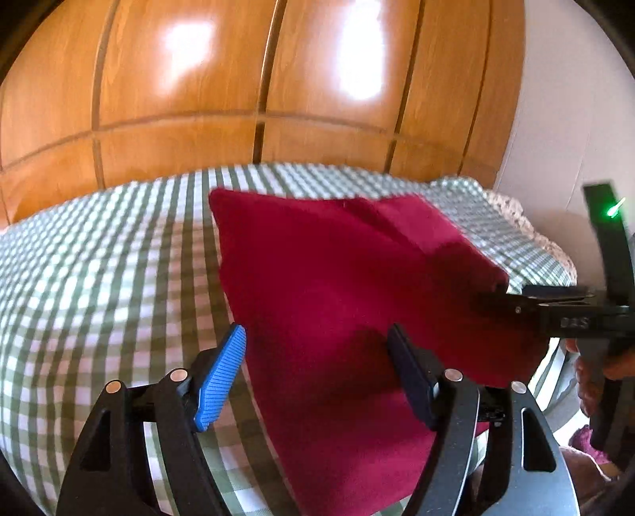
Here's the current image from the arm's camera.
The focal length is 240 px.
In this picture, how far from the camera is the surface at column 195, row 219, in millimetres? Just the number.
290
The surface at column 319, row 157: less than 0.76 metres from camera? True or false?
True
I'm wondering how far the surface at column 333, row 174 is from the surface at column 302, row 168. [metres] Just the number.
0.069
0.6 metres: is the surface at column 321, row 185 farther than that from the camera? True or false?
False
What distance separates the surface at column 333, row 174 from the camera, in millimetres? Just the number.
492
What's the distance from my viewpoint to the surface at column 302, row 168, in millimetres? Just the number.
496
